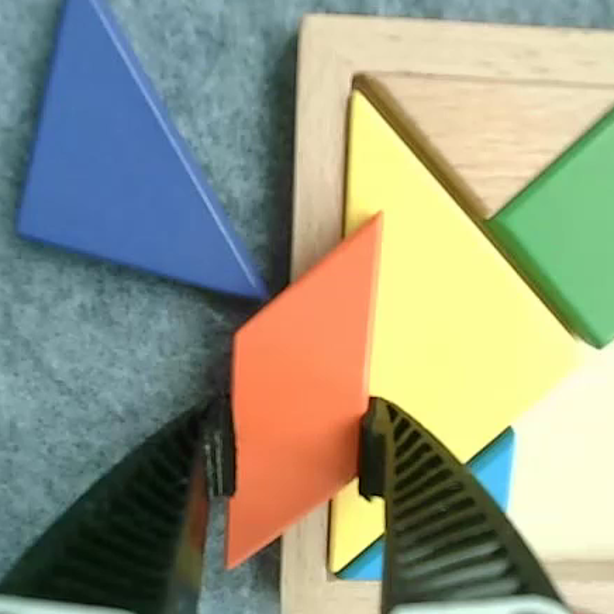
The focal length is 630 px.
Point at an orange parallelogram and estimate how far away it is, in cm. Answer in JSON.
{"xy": [306, 342], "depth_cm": 11.0}
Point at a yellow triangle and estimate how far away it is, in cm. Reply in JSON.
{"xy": [447, 327], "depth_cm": 12.1}
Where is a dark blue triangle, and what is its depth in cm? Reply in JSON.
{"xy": [116, 172], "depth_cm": 11.1}
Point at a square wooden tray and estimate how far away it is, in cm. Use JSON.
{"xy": [320, 145], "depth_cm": 11.3}
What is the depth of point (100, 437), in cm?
13.1
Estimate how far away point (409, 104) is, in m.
0.112
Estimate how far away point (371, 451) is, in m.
0.105
